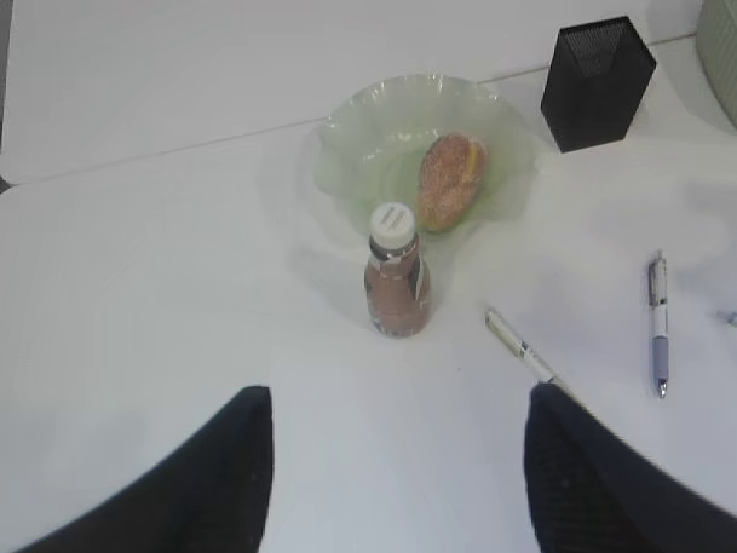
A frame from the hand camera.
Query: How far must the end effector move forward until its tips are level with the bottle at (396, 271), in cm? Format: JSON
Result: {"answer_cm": 32.4}
